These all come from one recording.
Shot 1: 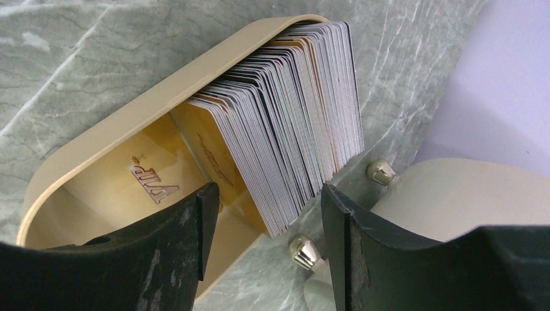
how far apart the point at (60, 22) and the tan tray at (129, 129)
5.9 cm.
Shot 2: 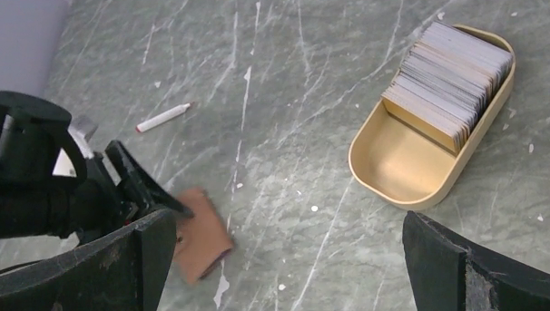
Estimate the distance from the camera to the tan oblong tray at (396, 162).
41.6 cm.
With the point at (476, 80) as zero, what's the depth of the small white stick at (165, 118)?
27.2 cm.
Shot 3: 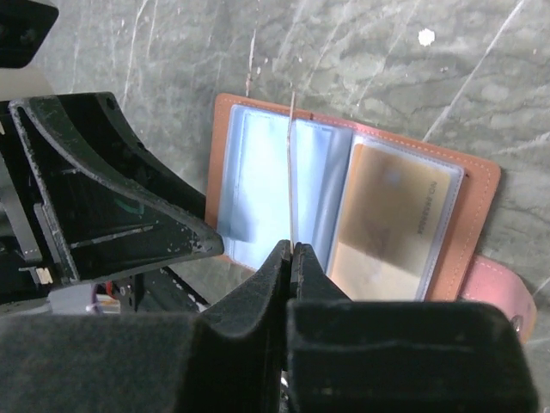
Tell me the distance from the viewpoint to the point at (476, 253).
15.6 cm.
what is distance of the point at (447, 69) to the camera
15.4 cm.
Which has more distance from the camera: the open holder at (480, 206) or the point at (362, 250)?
The point at (362, 250).
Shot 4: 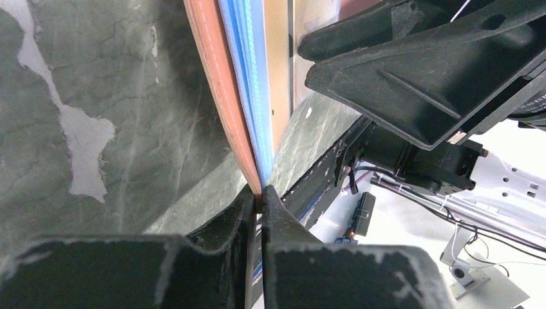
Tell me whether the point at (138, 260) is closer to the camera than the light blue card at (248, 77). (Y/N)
Y.
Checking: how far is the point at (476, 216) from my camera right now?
67.8 cm.
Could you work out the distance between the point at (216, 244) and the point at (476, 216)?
80.6 cm.
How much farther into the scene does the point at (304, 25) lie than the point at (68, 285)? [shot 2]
46.2 cm.
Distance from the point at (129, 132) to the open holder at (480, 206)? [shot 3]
21.2 cm.
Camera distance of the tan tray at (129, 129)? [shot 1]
10.8 cm.
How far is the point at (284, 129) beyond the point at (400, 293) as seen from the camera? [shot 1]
8.1 cm.
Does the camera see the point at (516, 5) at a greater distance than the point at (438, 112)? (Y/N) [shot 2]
Y.
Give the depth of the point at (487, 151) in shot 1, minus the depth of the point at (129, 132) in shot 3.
13.7 cm.
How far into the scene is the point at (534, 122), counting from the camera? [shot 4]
17.5 cm.
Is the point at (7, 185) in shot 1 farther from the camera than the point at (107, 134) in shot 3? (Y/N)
N.
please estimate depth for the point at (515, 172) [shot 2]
35.6 cm.
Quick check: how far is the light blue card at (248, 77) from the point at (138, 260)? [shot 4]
7.7 cm.
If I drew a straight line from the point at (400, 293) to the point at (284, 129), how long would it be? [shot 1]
9.4 cm.
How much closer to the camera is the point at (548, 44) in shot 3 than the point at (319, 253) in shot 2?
30.0 cm.
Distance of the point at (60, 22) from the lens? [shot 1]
11.8 cm.
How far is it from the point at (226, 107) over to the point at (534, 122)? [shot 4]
19.9 cm.
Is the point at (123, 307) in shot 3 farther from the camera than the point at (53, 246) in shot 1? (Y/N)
Y.
